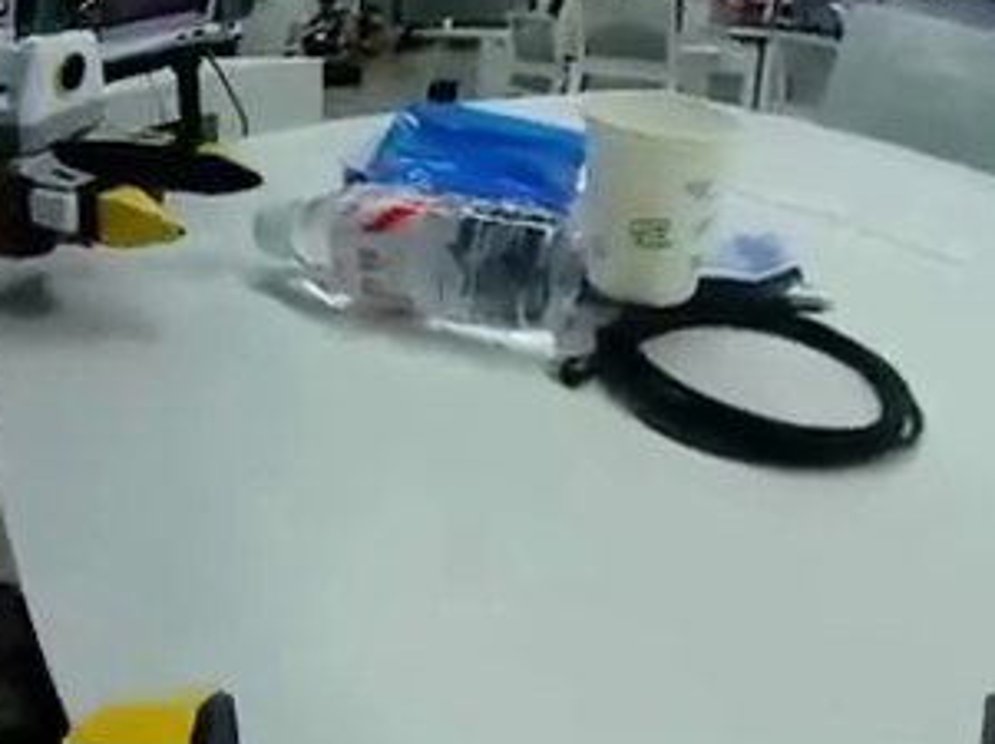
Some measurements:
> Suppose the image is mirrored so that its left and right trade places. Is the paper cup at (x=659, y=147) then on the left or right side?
Left
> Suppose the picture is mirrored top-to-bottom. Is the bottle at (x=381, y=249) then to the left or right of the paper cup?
Left
